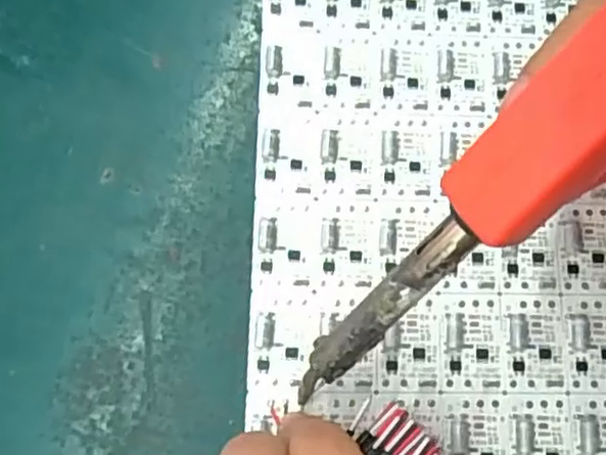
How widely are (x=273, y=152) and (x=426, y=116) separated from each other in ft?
0.229

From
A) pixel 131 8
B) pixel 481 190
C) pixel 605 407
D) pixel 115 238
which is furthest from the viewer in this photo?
pixel 131 8

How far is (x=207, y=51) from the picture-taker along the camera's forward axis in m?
0.324

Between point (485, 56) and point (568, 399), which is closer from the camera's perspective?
point (568, 399)

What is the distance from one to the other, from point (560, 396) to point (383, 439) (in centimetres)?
8.8

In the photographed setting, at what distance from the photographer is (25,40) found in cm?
32.9

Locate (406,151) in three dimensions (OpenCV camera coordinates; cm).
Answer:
(4.6, -3.3, 30.5)

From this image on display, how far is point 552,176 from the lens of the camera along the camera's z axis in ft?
0.588

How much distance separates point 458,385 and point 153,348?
12.3 centimetres

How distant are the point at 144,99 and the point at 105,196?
47mm

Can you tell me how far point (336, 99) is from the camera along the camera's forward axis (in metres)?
0.313

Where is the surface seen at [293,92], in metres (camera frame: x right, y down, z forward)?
(-0.003, -0.060, 0.315)

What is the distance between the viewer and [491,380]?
0.276 m

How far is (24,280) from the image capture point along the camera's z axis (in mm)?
296

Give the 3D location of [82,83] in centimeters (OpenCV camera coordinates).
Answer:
(-9.6, -6.4, 32.0)

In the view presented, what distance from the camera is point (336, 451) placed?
0.216m

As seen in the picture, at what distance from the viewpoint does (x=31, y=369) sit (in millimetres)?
286

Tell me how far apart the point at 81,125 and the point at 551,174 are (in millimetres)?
213

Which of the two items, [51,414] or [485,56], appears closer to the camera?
[51,414]

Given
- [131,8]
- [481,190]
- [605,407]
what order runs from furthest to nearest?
[131,8] > [605,407] > [481,190]

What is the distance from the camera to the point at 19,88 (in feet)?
1.058

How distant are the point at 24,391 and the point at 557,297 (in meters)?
0.217

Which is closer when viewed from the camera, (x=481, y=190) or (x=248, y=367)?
(x=481, y=190)
